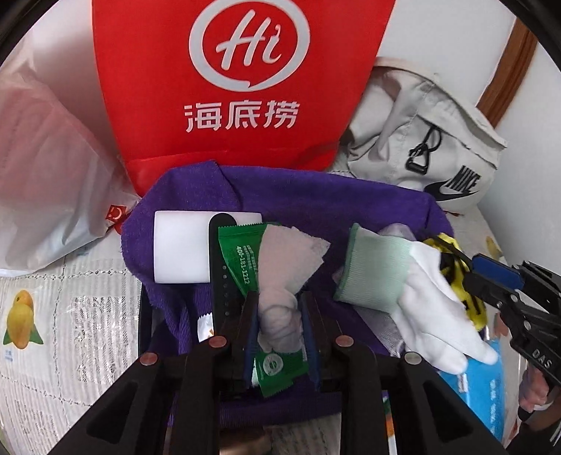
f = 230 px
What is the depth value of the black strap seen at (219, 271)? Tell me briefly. Somewhere near 14.4 centimeters.
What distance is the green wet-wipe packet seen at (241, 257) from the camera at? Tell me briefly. Estimated at 15.0 centimeters.
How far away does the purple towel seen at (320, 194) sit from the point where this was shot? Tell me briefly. 23.6 centimeters.
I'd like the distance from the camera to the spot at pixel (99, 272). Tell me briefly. That's 15.6 centimeters.
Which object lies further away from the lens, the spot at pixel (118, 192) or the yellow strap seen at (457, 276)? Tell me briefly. I think the spot at pixel (118, 192).
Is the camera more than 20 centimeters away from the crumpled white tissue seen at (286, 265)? no
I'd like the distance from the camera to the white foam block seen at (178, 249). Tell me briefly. The white foam block seen at (178, 249) sits about 13.8 centimeters away.
